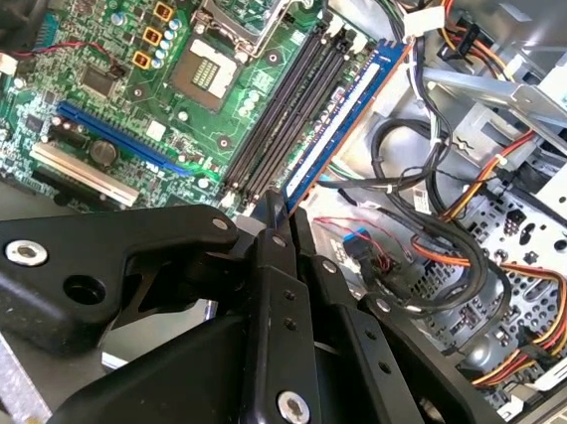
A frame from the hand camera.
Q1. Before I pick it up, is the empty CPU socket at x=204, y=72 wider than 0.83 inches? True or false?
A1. True.

